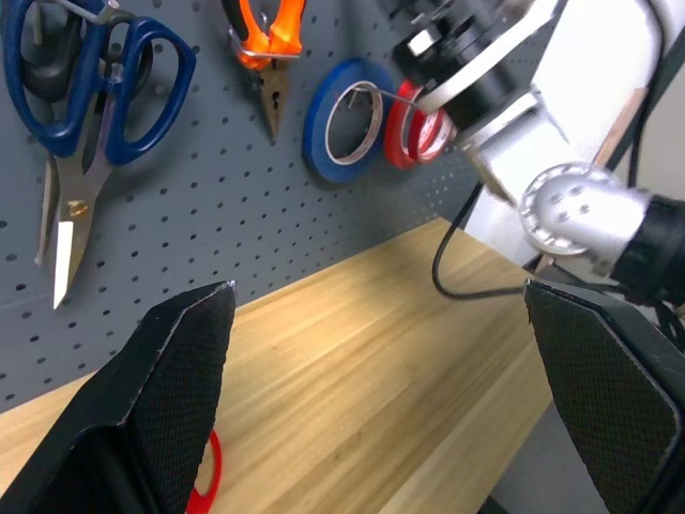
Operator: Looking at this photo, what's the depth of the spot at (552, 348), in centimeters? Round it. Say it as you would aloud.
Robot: nine centimetres
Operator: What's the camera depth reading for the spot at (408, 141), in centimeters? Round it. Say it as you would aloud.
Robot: forty-six centimetres
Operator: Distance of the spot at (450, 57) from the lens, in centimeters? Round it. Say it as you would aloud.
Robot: twenty-five centimetres
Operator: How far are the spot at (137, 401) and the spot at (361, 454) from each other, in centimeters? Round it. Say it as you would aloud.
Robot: thirty-three centimetres
